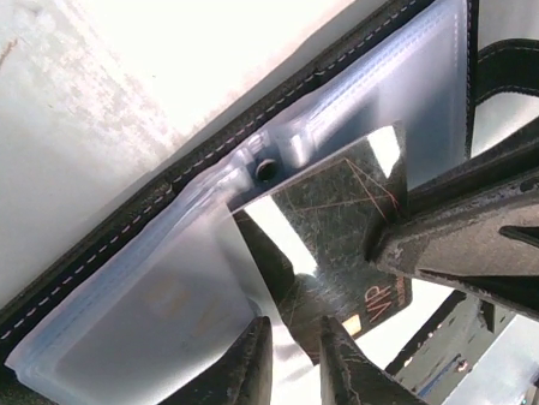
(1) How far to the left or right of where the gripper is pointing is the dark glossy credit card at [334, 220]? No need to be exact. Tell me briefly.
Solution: About 1 cm right.
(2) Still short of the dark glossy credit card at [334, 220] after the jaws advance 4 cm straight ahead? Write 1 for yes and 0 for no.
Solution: 0
